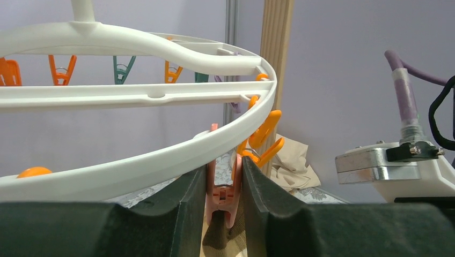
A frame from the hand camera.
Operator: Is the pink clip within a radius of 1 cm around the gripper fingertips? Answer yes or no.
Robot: No
